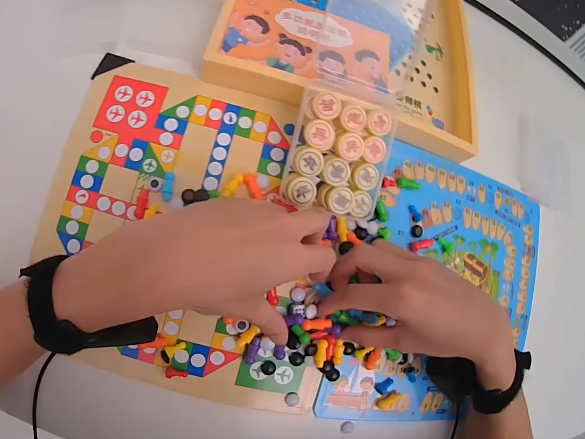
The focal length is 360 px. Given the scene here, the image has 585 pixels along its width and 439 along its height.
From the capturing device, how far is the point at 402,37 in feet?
1.286

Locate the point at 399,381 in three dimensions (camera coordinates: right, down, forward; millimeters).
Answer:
(115, 167, 331)

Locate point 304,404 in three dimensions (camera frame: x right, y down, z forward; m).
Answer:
(0.017, 0.173, 0.303)

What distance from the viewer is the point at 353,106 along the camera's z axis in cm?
29.9

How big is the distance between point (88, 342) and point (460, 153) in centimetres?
38.4

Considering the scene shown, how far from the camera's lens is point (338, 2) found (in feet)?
1.220

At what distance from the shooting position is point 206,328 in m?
0.290

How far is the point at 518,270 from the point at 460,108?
216 mm

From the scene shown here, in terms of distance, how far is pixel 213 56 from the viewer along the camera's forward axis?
0.289m

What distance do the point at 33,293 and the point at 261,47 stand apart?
0.304 metres

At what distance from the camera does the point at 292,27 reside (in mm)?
347

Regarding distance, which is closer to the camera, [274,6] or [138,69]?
[138,69]

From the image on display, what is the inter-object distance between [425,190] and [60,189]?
1.178ft

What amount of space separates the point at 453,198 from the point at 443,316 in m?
0.176

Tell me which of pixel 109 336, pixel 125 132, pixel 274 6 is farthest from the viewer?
pixel 274 6

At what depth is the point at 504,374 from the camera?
0.774 feet

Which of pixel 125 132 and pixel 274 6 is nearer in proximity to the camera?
pixel 125 132

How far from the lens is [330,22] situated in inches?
14.25

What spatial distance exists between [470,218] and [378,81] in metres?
0.184

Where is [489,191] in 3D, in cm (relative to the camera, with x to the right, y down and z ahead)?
(24.2, -2.9, 38.8)

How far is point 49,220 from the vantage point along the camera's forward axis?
263 mm

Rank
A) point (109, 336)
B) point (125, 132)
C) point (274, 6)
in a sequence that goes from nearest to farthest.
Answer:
point (109, 336), point (125, 132), point (274, 6)

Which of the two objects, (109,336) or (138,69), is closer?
(109,336)
